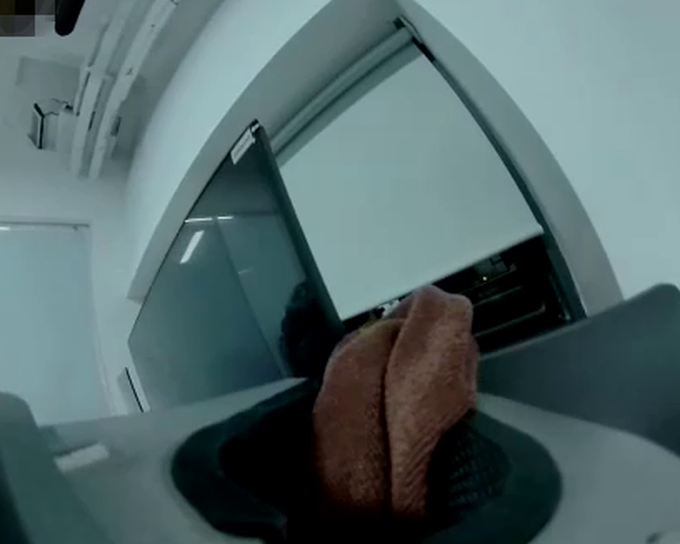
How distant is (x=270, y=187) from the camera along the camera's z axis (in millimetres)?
127

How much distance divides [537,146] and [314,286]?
1.155 feet

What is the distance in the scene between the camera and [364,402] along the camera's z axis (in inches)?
3.56

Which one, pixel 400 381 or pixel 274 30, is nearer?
pixel 400 381

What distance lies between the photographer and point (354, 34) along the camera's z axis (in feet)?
1.70

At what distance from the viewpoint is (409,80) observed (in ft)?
1.76

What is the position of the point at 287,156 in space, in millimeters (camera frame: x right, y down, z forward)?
(-183, -388, 798)

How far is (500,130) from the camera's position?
38.1 cm

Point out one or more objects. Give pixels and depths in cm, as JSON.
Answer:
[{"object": "folded rust-coloured cloth", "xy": [397, 401], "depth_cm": 8.5}]

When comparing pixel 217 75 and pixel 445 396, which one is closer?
pixel 445 396

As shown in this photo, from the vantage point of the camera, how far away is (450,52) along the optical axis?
35.5cm

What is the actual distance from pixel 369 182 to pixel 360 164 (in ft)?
0.20

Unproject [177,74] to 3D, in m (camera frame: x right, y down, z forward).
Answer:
(-0.976, -1.117, 1.099)

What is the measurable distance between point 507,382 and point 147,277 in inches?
72.09

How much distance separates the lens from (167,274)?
238mm

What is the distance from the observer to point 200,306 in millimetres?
194

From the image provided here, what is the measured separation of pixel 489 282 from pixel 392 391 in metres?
0.51

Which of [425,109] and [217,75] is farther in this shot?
[217,75]
